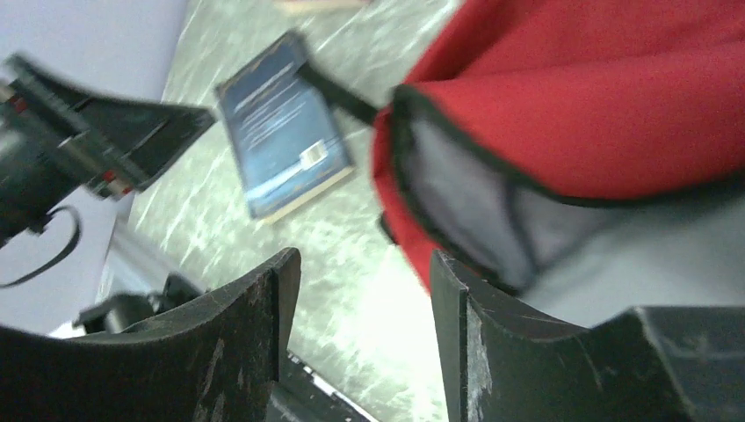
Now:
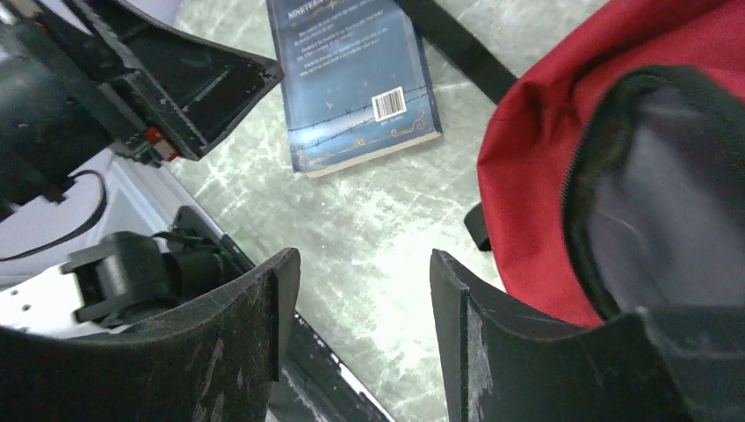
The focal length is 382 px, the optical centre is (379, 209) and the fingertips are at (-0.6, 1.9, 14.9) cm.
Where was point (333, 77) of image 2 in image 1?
[272, 145]
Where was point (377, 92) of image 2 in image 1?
[304, 148]
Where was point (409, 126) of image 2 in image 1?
[330, 166]
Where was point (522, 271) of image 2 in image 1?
[420, 251]
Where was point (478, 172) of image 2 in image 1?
[376, 185]
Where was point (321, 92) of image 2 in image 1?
[264, 158]
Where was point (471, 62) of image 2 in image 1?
[364, 114]
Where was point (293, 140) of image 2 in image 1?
[250, 196]
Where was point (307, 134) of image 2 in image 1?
[260, 189]
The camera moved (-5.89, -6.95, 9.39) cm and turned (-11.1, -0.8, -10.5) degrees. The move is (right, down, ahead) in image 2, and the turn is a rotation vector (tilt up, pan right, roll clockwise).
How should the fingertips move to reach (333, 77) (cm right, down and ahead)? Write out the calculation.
In image 1: (272, 145)
Lens distortion: small
Corrected for the turn = (272, 145) rotated by (11.1, 0.8, 10.5) degrees = (293, 47)
Disparity in x = 293 - 333 = -40 px
Pixels from centre = 293 - 379 = -86 px
Depth = (focal length · move right - pixels from centre · move ahead) / disparity = (382 · (-5.89) - (-86) · 9.39) / (-40) = (-2249.98 - (-807.54)) / (-40) = -1442.44 / (-40) = 36.1 cm
Right of the camera = (x - centre x) · depth / focal length = (333 - 379) · 36.1 / 382 = -4.3 cm
Down from the camera = (y - centre y) · depth / focal length = (77 - 209) · 36.1 / 382 = -12.5 cm
Offset = (right, down, depth) - fingertips = (-4.3, -12.5, 36.1) - (-0.6, 1.9, 14.9) = (-3.7, -14.4, 21.2) cm
Is that point where the fingertips would close? no
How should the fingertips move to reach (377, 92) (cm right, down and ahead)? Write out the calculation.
In image 1: (304, 148)
Lens distortion: small
Corrected for the turn = (304, 148) rotated by (11.1, 0.8, 10.5) degrees = (326, 56)
Disparity in x = 326 - 377 = -51 px
Pixels from centre = 326 - 379 = -53 px
Depth = (focal length · move right - pixels from centre · move ahead) / disparity = (382 · (-5.89) - (-53) · 9.39) / (-51) = (-2249.98 - (-497.67)) / (-51) = -1752.31 / (-51) = 34.4 cm
Right of the camera = (x - centre x) · depth / focal length = (377 - 379) · 34.4 / 382 = -0.2 cm
Down from the camera = (y - centre y) · depth / focal length = (92 - 209) · 34.4 / 382 = -10.5 cm
Offset = (right, down, depth) - fingertips = (-0.2, -10.5, 34.4) - (-0.6, 1.9, 14.9) = (0.4, -12.4, 19.5) cm
Is that point where the fingertips would close? no
